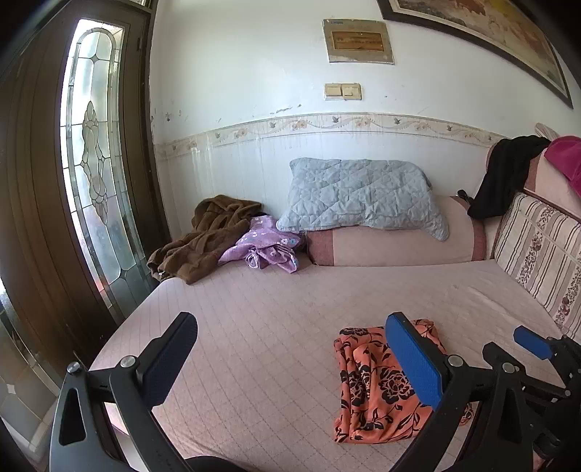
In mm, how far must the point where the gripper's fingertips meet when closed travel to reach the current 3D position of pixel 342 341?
340

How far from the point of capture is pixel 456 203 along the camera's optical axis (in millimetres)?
784

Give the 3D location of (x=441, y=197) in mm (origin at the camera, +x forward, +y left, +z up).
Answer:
(866, -718, 245)

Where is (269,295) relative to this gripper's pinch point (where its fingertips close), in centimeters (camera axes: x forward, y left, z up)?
(51.5, 6.2, -10.4)

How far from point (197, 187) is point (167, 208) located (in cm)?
23.0

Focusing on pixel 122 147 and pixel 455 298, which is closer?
pixel 455 298

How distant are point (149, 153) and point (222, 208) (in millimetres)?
547

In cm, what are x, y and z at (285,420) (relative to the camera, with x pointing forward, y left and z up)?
(29.2, 0.9, -28.9)

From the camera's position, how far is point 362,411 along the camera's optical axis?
0.883 feet

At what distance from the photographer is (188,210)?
1.208m

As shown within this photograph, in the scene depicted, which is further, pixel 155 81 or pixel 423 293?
pixel 155 81

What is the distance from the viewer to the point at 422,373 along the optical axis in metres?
0.067

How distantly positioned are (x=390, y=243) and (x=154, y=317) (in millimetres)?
827

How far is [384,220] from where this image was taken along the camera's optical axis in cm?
69.6

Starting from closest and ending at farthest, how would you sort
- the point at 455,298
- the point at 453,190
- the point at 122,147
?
the point at 455,298 → the point at 122,147 → the point at 453,190

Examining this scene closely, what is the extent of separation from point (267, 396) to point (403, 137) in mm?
1098

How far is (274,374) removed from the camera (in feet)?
1.283

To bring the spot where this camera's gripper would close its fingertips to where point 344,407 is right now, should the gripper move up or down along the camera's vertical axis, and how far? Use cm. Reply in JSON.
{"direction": "down", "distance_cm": 21.3}

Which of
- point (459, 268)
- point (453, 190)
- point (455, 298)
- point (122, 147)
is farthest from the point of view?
point (453, 190)

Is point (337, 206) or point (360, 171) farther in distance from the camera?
point (360, 171)

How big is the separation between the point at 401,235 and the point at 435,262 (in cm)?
18.9

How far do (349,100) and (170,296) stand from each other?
1.090 metres

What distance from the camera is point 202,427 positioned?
27.1cm

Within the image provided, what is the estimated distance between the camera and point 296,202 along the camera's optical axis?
0.767 m

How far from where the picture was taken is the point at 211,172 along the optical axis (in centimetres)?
108.9

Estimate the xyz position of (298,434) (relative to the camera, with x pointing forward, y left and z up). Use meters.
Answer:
(0.267, -0.012, -0.299)

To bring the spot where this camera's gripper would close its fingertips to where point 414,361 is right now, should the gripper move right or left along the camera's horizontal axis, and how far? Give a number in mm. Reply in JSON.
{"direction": "right", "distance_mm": 53}
